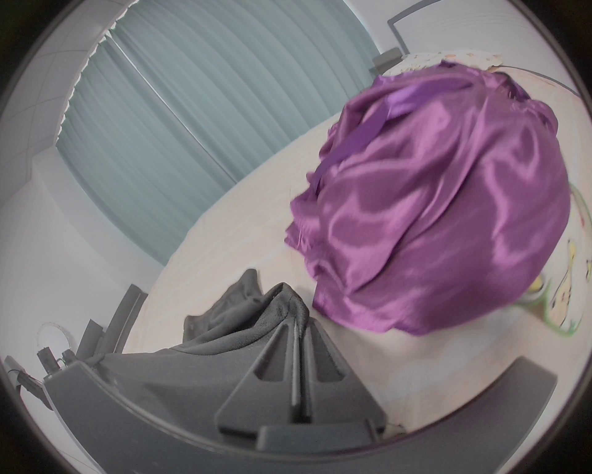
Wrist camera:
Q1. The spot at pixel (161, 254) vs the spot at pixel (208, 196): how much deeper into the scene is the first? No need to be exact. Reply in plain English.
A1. Taking the spot at pixel (208, 196) as the reference, the spot at pixel (161, 254) is farther away by 0.35 metres.

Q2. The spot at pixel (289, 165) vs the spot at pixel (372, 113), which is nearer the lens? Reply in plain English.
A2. Of the spot at pixel (289, 165) and the spot at pixel (372, 113), nearest the camera position is the spot at pixel (372, 113).

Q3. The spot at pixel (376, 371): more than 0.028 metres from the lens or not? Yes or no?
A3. Yes

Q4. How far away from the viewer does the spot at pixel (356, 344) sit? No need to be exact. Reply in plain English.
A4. Along the camera's viewing axis, the spot at pixel (356, 344) is 0.08 metres out.

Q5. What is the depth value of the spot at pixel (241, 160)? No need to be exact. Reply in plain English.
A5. The estimated depth of the spot at pixel (241, 160) from the camera is 1.25 metres.

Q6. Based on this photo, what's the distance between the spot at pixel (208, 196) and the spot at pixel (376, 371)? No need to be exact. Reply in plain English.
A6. In the real scene, the spot at pixel (208, 196) and the spot at pixel (376, 371) are separated by 1.68 metres, point to point.

